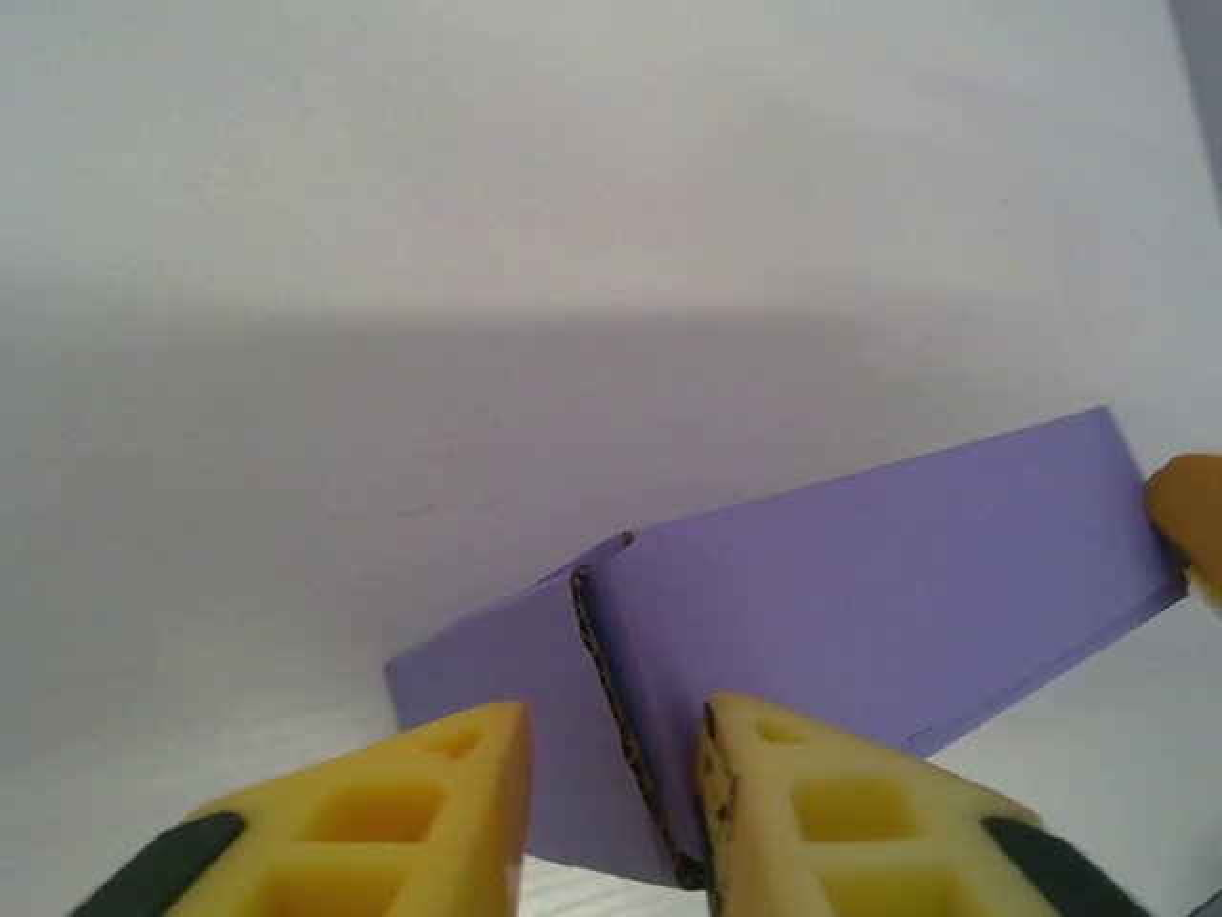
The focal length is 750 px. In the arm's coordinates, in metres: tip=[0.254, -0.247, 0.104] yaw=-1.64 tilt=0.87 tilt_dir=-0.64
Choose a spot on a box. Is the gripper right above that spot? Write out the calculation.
Box: pixel (898, 595)
Where the gripper would land: (589, 730)
Gap right in the image ~ 0.053 m
Gap up in the image ~ 0.019 m
Image right, in the arm's axes = (cos(yaw), sin(yaw)) = (cos(-1.64), sin(-1.64)) = (-0.069, -0.998)
Image up, in the arm's axes = (-sin(yaw), cos(yaw)) = (0.998, -0.069)
Move = gap right * image right + gap up * image up = 0.053 * (-0.069, -0.998) + 0.019 * (0.998, -0.069) = (0.015, -0.054) m
Goal = tip + move = (0.254, -0.247) + (0.015, -0.054) = (0.269, -0.301) m
Distance to move = sqrt(0.015**2 + (-0.054)**2) = 0.056 m
Lined up (within 0.02 m)? 0.056 >= 0.02, so no
